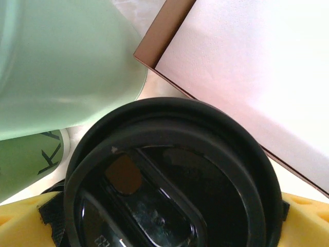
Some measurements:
Quick one: fingertip distance to the lidded coffee cup at [169, 170], in cm? A rough figure will do.
Answer: 3 cm
